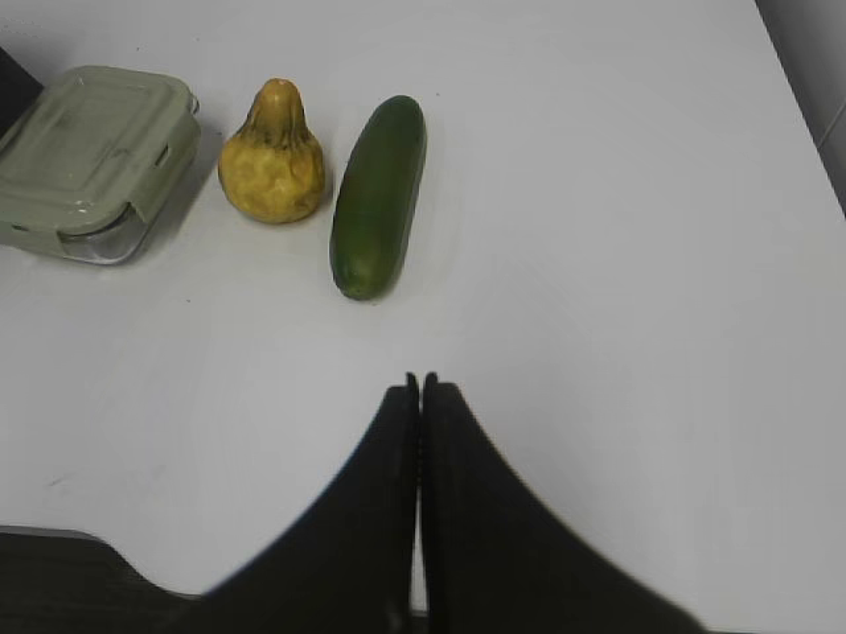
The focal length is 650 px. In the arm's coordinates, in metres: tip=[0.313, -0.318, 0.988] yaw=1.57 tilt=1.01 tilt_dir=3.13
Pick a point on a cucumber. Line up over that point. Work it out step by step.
Cucumber: pixel (377, 196)
Going straight down, the gripper lands at: (406, 604)
Gap right in the image ≈ -0.016 m
Gap up in the image ≈ 0.230 m
Image right, in the arm's axes = (cos(yaw), sin(yaw)) = (cos(1.57), sin(1.57)) = (0.001, 1.000)
Image up, in the arm's axes = (-sin(yaw), cos(yaw)) = (-1.000, 0.001)
Move = gap right * image right + gap up * image up = -0.016 * (0.001, 1.000) + 0.230 * (-1.000, 0.001) = (-0.230, -0.016) m
Goal = tip + move = (0.313, -0.318) + (-0.230, -0.016) = (0.083, -0.334) m
Distance to move = sqrt((-0.230)^2 + (-0.016)^2) = 0.231 m
Already lined up (within 0.02 m)? 0.231 >= 0.02, so no
